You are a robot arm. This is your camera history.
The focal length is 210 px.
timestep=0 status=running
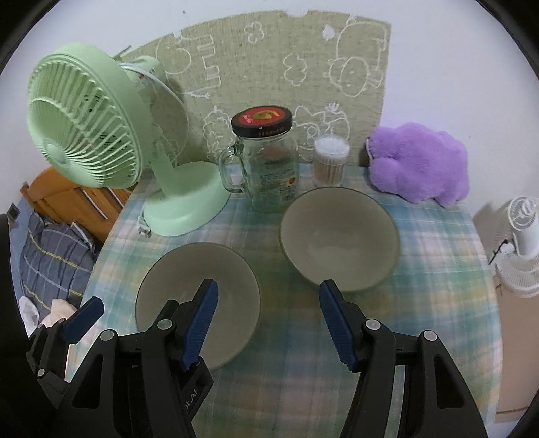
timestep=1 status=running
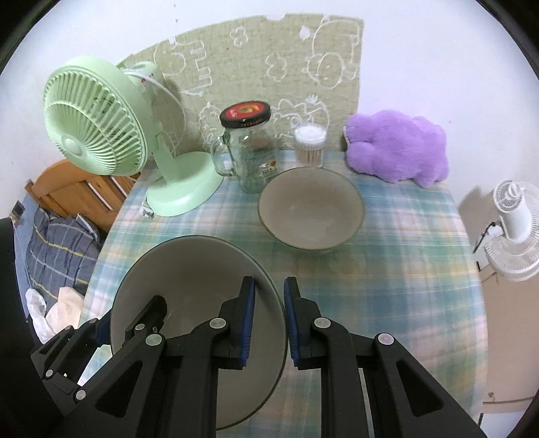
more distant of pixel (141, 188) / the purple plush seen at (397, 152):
pixel (141, 188)
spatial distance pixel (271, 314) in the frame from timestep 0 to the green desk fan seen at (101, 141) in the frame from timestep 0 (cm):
24.9
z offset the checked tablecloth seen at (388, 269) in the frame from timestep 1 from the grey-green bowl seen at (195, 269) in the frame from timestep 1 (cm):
10.4
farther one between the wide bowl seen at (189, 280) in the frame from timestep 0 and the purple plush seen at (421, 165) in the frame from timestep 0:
purple plush
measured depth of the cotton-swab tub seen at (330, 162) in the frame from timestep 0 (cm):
28.0
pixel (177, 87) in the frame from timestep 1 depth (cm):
30.6
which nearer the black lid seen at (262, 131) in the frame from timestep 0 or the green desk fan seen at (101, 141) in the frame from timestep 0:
green desk fan
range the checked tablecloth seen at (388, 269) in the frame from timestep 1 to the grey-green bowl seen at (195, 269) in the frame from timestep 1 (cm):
24.2
